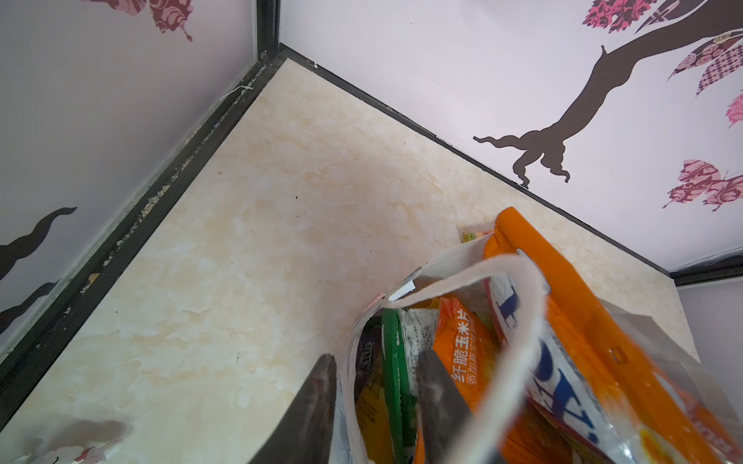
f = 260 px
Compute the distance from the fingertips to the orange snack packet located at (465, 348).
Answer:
10.5 cm.
